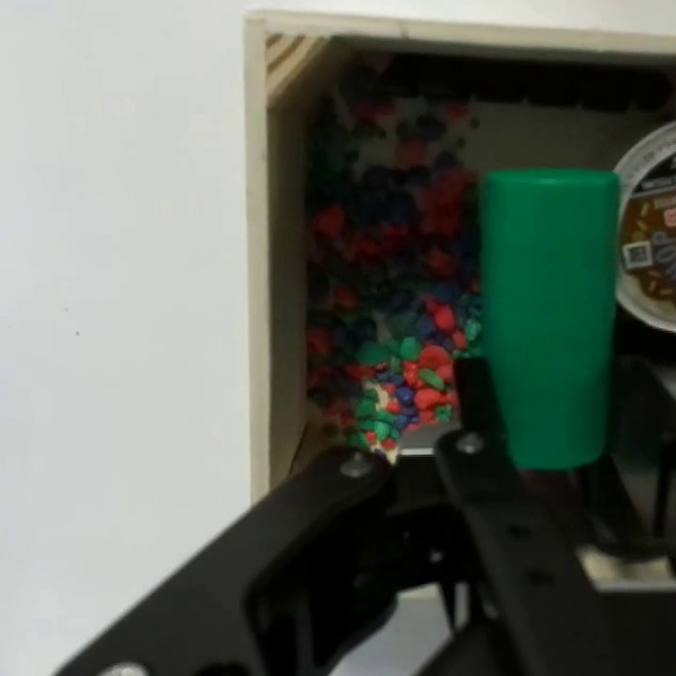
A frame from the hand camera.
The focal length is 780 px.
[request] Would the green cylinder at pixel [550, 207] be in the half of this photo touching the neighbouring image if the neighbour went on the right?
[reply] Yes.
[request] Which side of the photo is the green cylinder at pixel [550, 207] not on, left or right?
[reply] Left.
